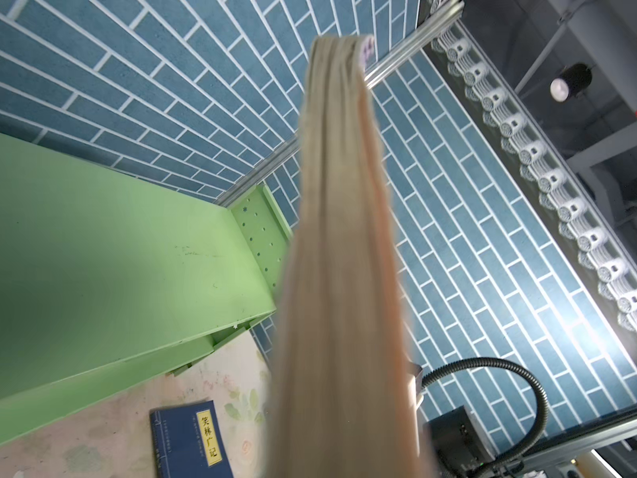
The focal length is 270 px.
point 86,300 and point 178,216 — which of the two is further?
point 178,216

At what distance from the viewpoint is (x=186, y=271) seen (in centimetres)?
31.6

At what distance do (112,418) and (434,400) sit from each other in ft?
2.45

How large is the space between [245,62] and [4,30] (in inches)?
12.48

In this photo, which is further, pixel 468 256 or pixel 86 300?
pixel 468 256

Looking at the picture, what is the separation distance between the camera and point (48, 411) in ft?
0.85

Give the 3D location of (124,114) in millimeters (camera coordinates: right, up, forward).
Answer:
(-343, 203, 495)

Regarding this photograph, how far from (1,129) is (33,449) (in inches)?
16.61

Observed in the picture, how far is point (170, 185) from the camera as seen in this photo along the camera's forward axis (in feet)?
2.35

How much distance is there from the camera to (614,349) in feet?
2.02

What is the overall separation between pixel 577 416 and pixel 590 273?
335 millimetres

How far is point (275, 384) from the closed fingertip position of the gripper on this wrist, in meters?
0.02

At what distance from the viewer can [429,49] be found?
76.3 cm

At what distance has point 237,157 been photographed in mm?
775

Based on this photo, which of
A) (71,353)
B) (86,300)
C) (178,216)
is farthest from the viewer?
(178,216)

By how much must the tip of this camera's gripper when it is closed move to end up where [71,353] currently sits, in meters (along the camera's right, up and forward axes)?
(-0.166, -0.013, 0.087)

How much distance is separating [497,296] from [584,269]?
0.19 metres

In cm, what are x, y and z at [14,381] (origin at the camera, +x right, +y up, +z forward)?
(-17.1, -7.4, 14.5)

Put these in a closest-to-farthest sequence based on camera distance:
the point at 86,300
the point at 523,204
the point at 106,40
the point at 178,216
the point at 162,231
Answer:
the point at 86,300 < the point at 162,231 < the point at 178,216 < the point at 106,40 < the point at 523,204

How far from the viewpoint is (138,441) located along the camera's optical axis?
41.6 centimetres

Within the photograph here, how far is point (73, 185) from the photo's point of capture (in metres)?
0.25

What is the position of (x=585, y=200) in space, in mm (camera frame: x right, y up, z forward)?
(625, 82, 633)

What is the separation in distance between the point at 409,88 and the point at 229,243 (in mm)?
651

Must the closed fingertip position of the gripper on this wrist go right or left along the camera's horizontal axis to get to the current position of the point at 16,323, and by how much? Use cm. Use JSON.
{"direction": "left", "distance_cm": 18.5}

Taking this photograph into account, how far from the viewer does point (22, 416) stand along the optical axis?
244 mm

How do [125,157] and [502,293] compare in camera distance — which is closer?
[125,157]

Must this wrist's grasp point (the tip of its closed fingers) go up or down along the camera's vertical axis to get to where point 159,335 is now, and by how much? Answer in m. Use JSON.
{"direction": "down", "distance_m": 0.024}
